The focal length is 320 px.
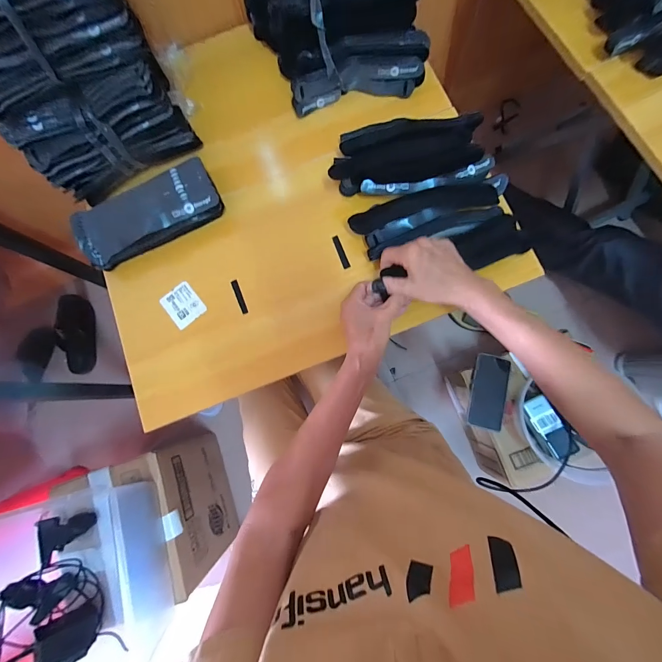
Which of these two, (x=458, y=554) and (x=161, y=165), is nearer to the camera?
(x=458, y=554)

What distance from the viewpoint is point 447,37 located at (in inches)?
29.17

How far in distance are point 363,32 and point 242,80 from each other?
233mm

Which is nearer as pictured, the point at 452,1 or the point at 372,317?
the point at 372,317

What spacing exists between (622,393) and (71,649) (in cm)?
91.0

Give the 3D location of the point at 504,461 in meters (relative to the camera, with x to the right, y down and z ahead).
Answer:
(0.384, 0.289, 0.705)

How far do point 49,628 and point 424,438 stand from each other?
71.3cm

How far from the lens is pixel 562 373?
31.9 cm

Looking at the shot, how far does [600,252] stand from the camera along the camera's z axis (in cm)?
71.6

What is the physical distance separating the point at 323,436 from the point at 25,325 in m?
1.11

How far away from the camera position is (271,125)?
1.978 feet

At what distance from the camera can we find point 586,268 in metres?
0.76

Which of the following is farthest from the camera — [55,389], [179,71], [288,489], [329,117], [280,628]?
[55,389]

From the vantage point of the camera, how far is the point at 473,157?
0.45 meters

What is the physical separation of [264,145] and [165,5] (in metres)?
0.29

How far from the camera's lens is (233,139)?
585 millimetres

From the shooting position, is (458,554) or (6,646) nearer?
(458,554)

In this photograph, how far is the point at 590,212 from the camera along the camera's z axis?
1.03 metres

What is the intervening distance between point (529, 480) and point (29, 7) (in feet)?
3.45

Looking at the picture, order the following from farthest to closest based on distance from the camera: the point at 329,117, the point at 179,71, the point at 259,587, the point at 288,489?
the point at 329,117 → the point at 179,71 → the point at 288,489 → the point at 259,587

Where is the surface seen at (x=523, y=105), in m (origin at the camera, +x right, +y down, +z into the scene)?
(0.616, -0.724, 1.017)

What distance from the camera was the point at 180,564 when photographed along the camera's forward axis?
24.36 inches

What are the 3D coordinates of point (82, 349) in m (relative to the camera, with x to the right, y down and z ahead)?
(-0.809, 0.059, 1.034)
